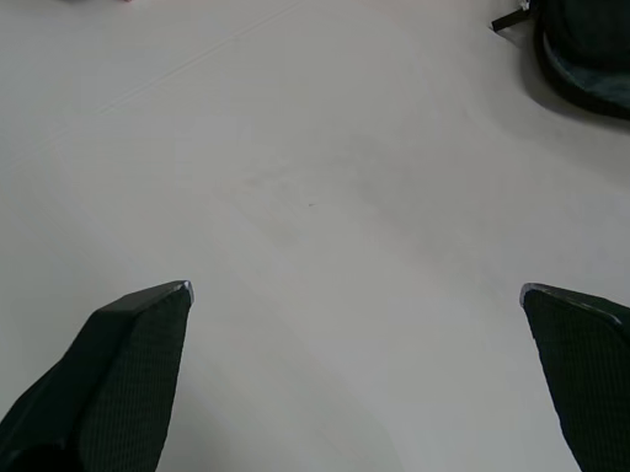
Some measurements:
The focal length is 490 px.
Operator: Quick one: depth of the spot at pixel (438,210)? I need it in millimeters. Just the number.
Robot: 261
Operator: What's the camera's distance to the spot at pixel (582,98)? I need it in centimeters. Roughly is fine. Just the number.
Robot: 29
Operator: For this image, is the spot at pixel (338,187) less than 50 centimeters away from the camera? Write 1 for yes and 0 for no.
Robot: 1
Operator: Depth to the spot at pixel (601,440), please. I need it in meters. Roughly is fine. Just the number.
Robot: 0.07
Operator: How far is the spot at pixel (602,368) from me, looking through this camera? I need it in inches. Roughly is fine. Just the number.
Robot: 3
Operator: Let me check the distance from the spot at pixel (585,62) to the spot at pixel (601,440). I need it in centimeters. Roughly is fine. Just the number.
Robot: 27
